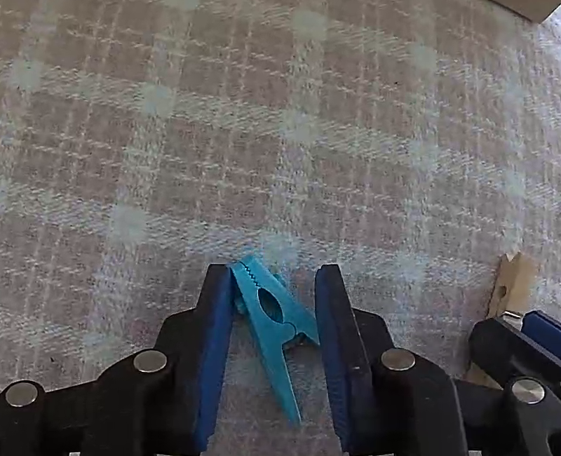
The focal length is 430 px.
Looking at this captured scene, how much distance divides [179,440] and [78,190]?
83mm

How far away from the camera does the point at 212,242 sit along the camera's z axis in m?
0.130

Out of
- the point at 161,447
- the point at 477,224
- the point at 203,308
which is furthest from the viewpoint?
the point at 477,224

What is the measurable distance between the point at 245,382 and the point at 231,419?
0.51 inches

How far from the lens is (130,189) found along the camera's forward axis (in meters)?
0.125

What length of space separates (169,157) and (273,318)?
0.058 metres

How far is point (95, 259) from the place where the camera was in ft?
0.398

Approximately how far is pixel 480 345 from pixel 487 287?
0.082 feet

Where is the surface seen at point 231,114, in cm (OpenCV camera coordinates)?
(-1.6, -3.6, 13.5)

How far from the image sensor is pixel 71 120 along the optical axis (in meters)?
0.122

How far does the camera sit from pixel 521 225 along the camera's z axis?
0.159m

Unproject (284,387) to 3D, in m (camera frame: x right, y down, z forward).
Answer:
(0.001, 0.048, 0.123)

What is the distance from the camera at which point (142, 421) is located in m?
0.067

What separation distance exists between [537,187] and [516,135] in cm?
2.5

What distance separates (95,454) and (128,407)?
0.042 feet

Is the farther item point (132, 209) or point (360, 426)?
point (132, 209)

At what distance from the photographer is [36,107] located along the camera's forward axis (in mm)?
119

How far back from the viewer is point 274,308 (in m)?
0.127

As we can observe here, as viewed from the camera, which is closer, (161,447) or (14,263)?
(161,447)

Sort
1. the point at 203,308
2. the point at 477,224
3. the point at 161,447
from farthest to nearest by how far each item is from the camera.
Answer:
the point at 477,224
the point at 203,308
the point at 161,447

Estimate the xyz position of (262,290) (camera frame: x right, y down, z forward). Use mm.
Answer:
(-5, 18, 126)

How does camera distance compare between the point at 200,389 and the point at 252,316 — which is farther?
the point at 252,316

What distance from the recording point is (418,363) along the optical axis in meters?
0.081
